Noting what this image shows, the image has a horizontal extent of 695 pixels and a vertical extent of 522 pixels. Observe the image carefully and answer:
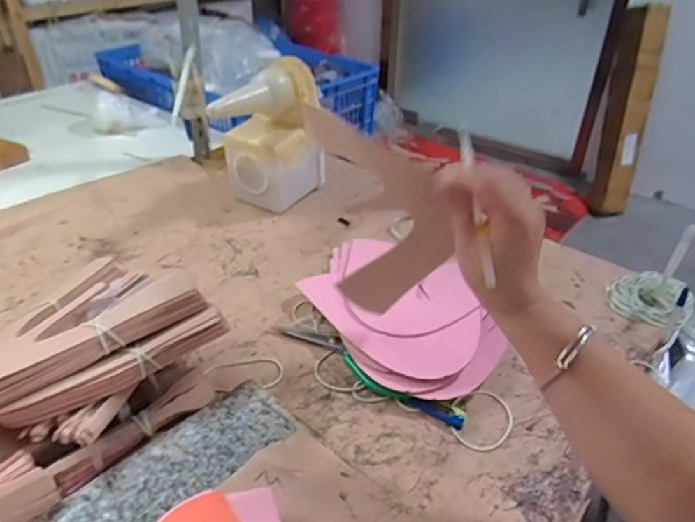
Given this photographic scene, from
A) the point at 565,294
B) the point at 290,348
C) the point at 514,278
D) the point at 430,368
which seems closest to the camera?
the point at 514,278

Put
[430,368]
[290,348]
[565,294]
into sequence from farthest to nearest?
[565,294], [290,348], [430,368]

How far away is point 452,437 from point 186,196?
0.56 m

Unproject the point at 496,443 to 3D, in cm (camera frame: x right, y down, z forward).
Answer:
(14.2, 17.4, 51.9)

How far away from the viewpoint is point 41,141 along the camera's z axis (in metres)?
0.96

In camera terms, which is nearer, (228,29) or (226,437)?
(226,437)

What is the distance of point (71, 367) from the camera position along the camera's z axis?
0.48 metres

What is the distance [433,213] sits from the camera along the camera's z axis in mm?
425

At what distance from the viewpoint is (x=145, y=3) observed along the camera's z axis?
1.99 metres

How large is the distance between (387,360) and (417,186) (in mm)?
213

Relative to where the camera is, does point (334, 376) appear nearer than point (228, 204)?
Yes

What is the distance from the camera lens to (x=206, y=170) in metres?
0.92

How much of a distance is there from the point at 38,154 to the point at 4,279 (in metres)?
0.33

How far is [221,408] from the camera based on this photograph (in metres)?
0.52

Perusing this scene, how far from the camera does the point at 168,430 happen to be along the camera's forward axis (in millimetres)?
496

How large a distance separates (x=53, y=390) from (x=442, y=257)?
0.36m

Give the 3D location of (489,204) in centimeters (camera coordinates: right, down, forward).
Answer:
(10.1, -4.0, 38.9)

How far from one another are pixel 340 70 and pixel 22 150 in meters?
0.68

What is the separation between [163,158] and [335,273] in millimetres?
446

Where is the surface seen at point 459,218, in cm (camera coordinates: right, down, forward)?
(8.4, -3.2, 40.7)

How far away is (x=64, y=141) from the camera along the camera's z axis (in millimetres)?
983

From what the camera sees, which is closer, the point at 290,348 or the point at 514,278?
the point at 514,278

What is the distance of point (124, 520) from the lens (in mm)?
426
